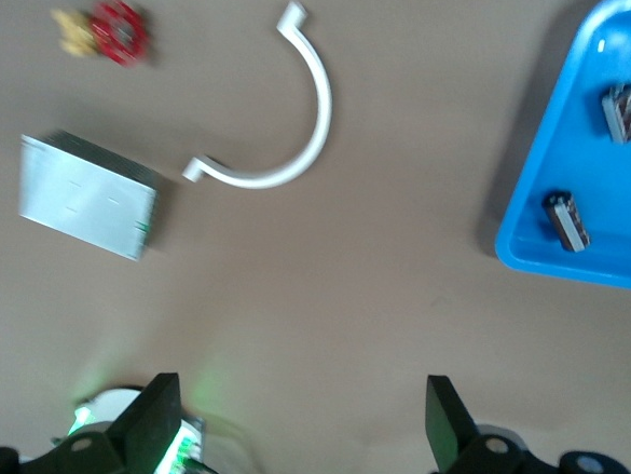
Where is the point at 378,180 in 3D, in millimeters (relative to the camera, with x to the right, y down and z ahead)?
(67, -59, 441)

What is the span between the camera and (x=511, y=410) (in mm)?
584

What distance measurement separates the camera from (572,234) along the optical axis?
0.41 m

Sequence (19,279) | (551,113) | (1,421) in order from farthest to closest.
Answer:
(1,421), (19,279), (551,113)

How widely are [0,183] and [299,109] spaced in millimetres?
359

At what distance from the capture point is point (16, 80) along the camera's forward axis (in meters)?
0.43

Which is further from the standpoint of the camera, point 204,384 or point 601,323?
point 204,384

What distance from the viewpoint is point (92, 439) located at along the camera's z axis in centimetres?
10.8

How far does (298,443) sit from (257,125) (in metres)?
0.50

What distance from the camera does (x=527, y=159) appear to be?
38.3 cm

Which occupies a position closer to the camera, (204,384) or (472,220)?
(472,220)

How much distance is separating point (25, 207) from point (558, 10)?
0.56 metres

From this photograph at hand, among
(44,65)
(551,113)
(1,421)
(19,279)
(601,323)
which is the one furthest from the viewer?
(1,421)

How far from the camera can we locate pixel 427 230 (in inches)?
18.26

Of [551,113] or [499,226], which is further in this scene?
[499,226]

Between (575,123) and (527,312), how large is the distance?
0.23 m

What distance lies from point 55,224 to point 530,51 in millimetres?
509

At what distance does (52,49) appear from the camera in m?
0.41

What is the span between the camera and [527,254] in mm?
441

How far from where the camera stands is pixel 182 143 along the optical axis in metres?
0.44

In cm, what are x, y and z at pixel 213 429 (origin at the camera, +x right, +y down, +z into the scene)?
(-16.2, 30.5, 66.5)

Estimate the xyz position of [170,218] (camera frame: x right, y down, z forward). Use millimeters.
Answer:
(-166, -21, 488)
